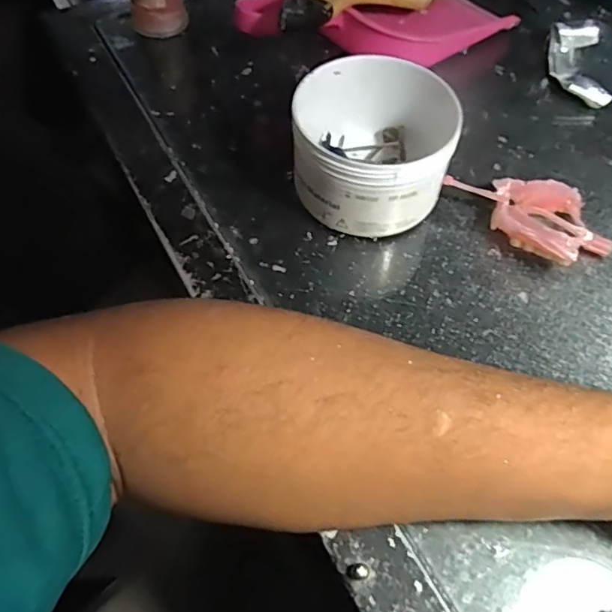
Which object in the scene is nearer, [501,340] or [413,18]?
[501,340]

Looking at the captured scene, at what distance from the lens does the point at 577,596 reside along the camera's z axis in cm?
23.0

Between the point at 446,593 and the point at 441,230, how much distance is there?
195 millimetres

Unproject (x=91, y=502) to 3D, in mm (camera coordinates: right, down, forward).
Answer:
(-77, 71, 202)

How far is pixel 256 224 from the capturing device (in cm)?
33.4

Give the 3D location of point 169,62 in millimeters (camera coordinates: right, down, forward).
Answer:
(-104, -185, 416)

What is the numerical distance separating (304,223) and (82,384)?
0.558ft

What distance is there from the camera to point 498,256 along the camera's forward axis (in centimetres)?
32.3

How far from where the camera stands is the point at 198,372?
0.204m

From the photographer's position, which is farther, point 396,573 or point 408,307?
point 408,307

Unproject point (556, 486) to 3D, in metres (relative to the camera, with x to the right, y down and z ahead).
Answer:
(0.092, 0.066, 0.204)

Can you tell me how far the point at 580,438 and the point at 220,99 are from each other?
1.060 ft

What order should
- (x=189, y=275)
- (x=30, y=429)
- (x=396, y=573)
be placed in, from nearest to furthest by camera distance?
(x=30, y=429)
(x=396, y=573)
(x=189, y=275)

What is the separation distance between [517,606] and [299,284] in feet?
0.605

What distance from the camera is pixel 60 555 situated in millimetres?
189

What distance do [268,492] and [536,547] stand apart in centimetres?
12.4

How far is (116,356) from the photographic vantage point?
0.687 ft

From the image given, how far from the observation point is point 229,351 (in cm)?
21.0

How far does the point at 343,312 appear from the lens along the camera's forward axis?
0.303 metres

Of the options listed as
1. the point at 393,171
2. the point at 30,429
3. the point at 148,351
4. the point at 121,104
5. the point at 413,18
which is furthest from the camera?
the point at 413,18

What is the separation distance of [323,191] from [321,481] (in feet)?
0.538

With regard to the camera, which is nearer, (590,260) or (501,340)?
(501,340)

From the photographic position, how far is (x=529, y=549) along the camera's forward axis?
9.46 inches
